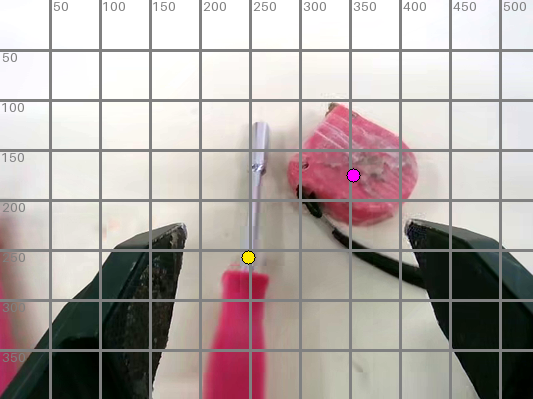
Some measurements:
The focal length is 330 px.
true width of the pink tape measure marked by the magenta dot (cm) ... 5.4
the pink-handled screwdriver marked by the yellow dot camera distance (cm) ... 13.8
